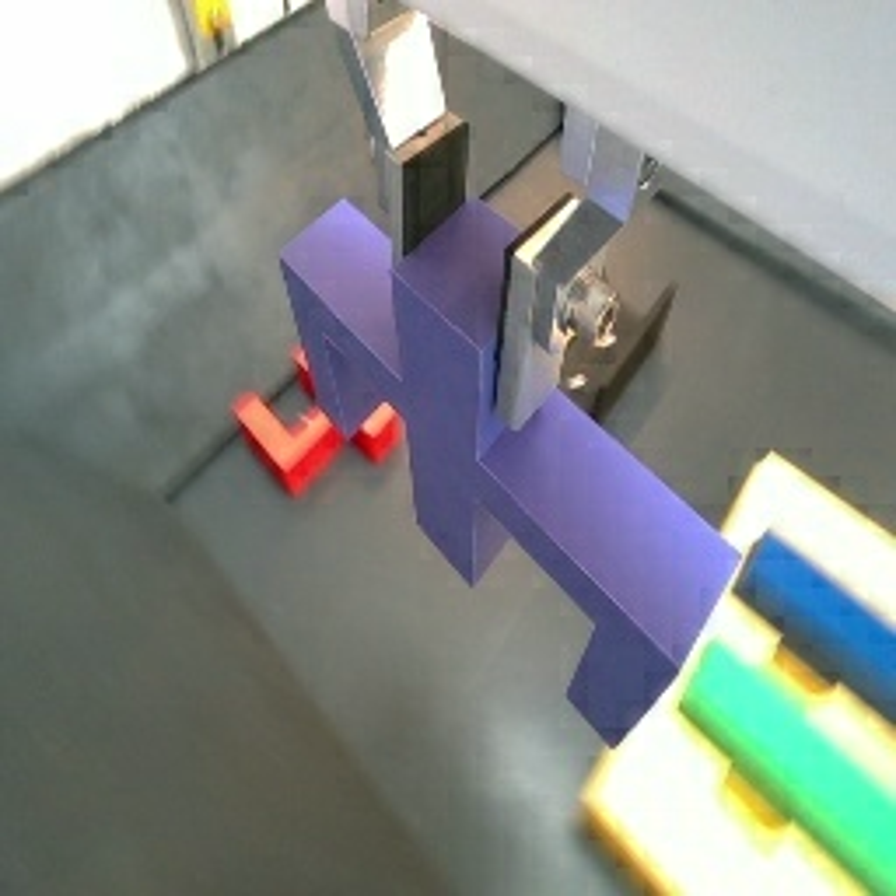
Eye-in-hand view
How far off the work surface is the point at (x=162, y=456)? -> Approximately 20 mm.
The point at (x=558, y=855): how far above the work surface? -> Approximately 0 mm.
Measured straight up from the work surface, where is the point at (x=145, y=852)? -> Approximately 113 mm.
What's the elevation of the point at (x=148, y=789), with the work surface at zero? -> Approximately 102 mm.
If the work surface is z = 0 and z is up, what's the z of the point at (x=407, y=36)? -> Approximately 321 mm.
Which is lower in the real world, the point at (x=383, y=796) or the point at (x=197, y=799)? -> The point at (x=383, y=796).
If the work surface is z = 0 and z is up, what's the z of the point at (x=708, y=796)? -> Approximately 54 mm.
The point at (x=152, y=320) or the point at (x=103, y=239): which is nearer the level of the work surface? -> The point at (x=152, y=320).
